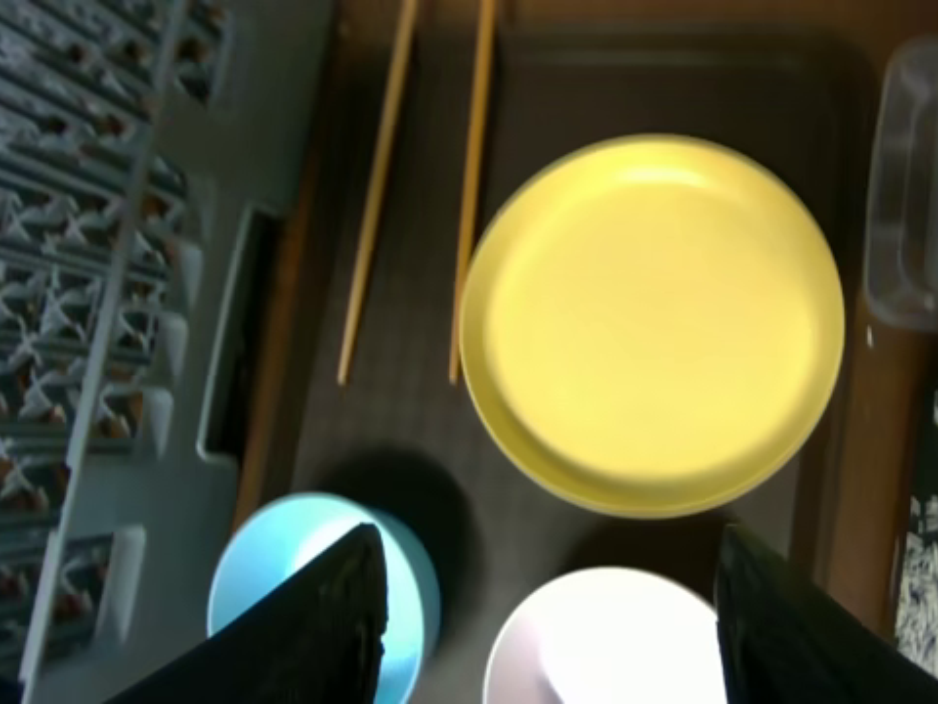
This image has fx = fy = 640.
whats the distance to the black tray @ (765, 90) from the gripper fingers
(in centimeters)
30.9cm
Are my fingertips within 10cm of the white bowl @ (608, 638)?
no
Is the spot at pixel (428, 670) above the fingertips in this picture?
no
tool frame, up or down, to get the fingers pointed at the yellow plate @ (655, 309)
down
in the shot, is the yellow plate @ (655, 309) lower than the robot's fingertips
no
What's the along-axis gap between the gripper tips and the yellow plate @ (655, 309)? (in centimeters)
23.1cm
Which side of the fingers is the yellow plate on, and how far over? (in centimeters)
5.5cm to the right
